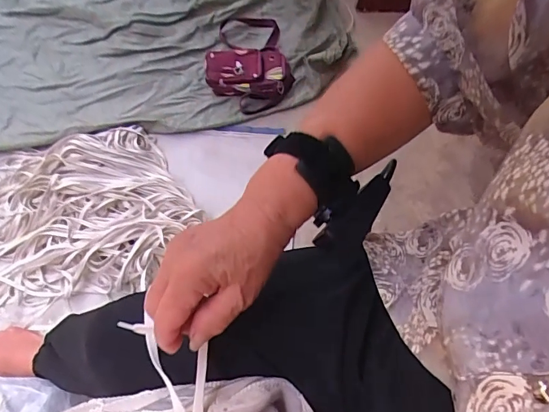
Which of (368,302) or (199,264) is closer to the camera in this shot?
(199,264)

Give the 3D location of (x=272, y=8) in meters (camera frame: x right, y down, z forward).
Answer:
(-0.006, -0.567, 1.217)

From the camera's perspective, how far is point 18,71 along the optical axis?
102.1 centimetres

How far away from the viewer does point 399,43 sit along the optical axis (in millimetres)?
294

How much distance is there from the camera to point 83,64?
103.0 cm

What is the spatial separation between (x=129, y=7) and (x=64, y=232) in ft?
2.228

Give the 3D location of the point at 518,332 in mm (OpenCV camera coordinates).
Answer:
(115, 59, 199)

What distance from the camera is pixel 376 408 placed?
0.300 m

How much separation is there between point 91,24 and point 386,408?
1.128m

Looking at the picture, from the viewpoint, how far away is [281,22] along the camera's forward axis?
1.159 metres

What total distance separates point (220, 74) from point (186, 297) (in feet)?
2.603

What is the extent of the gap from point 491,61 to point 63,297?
75.5 cm

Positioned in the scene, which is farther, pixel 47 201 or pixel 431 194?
pixel 431 194

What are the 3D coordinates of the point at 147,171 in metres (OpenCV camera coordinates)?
(-0.261, -0.070, 0.868)

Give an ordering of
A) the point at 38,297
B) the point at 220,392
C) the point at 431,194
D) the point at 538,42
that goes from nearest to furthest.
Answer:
the point at 538,42 → the point at 220,392 → the point at 38,297 → the point at 431,194

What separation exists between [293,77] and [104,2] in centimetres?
56.2

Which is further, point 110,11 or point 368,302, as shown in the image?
point 110,11

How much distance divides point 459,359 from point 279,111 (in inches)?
32.93

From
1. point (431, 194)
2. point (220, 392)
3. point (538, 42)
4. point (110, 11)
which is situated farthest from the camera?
point (110, 11)

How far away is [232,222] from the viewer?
29.1 centimetres

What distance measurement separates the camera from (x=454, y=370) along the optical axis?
213 millimetres

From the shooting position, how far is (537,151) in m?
0.206

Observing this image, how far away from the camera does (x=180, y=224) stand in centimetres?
78.1
